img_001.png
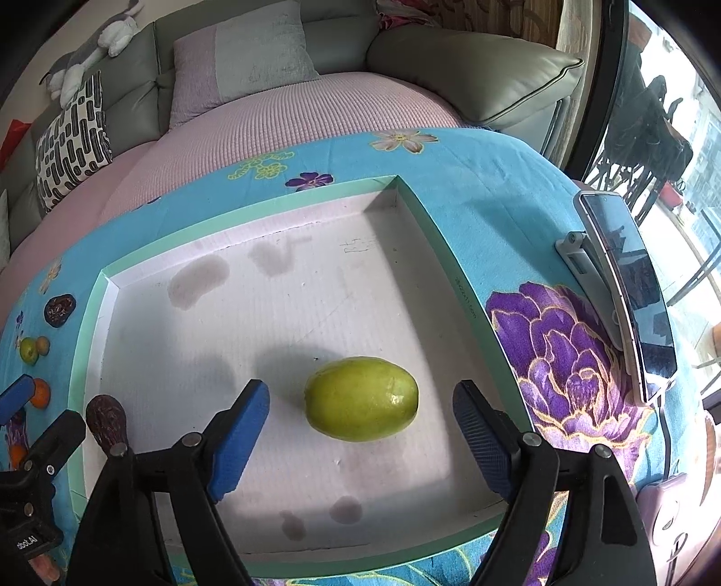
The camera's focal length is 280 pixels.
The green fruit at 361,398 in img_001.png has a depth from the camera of 10.6 centimeters.
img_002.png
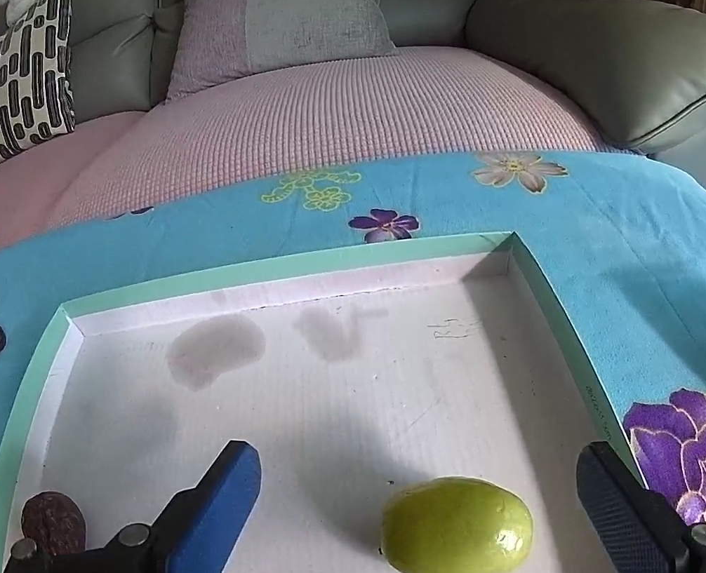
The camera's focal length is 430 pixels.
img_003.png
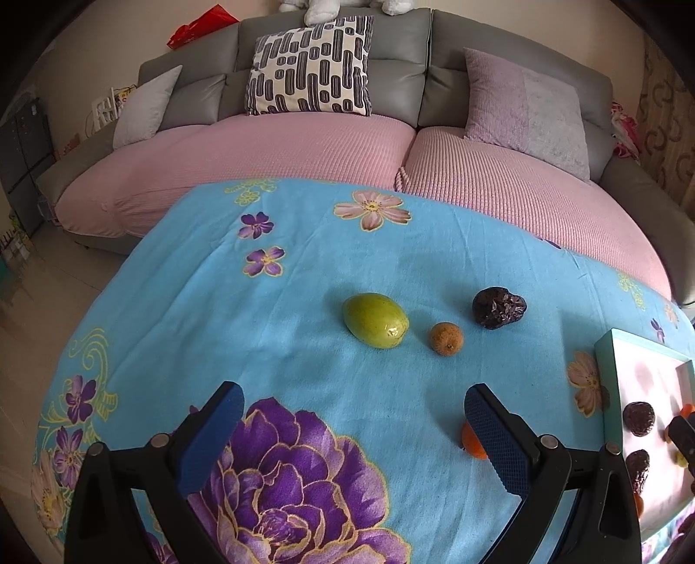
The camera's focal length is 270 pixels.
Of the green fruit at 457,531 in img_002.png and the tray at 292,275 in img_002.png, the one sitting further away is the tray.
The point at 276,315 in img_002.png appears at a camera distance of 24.2 centimeters.
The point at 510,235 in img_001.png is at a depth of 19.2 centimeters.
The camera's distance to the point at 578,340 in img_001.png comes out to 14.0 centimeters.
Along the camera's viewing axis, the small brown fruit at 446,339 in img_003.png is 18.6 centimeters out.
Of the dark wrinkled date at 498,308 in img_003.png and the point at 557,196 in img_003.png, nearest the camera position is the dark wrinkled date at 498,308 in img_003.png.
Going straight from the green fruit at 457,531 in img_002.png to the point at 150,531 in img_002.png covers 8.6 centimeters.
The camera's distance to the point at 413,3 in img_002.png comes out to 75.6 centimeters.
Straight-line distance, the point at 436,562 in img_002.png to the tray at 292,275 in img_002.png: 16.7 centimeters.
